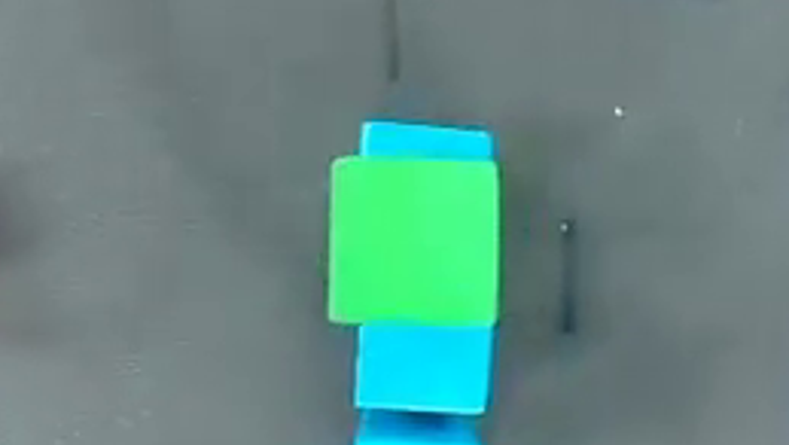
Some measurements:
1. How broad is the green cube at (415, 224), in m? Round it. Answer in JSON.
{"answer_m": 0.03}
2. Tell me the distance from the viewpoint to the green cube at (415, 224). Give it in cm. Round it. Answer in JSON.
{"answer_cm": 11}
